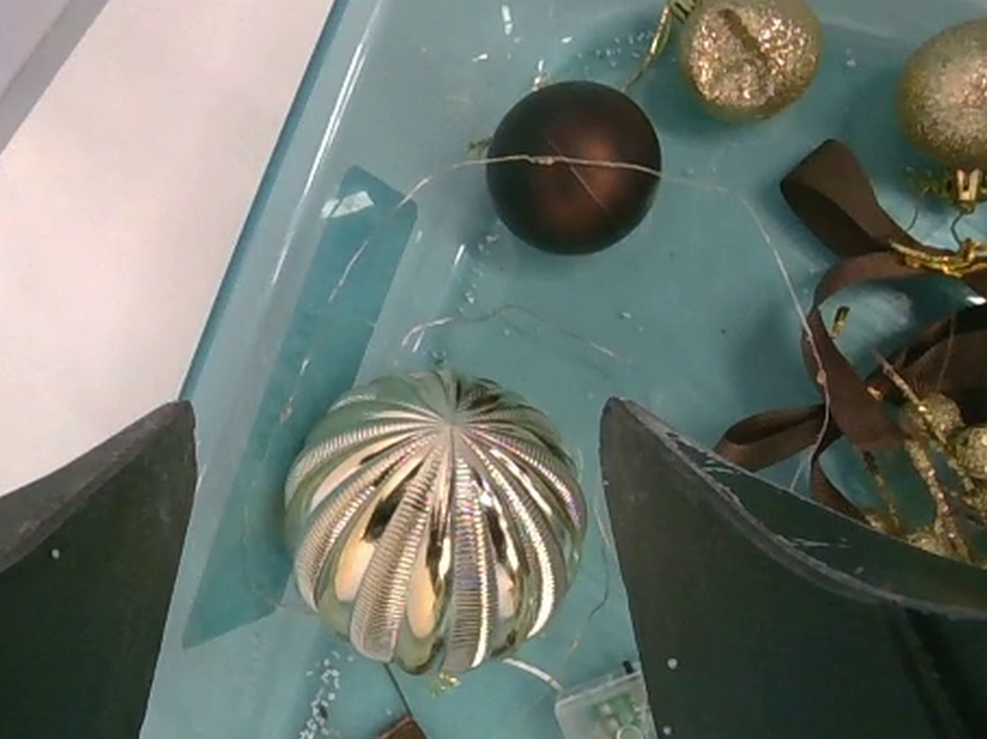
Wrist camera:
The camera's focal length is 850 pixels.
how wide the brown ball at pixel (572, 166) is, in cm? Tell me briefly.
The brown ball at pixel (572, 166) is roughly 4.6 cm across.
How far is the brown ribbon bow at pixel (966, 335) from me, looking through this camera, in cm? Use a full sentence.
The brown ribbon bow at pixel (966, 335) lies at roughly 21.1 cm from the camera.
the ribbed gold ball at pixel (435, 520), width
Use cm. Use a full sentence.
To fit around the ribbed gold ball at pixel (435, 520), the fingers should spread 7.1 cm.
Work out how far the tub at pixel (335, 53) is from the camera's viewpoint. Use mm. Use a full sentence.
The estimated depth of the tub at pixel (335, 53) from the camera is 193 mm.
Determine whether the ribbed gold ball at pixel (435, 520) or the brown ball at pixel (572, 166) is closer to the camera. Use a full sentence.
The ribbed gold ball at pixel (435, 520) and the brown ball at pixel (572, 166) differ in depth, and the closer of them is the ribbed gold ball.
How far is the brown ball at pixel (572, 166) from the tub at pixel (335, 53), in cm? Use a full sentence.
The brown ball at pixel (572, 166) and the tub at pixel (335, 53) are 6.7 cm apart.
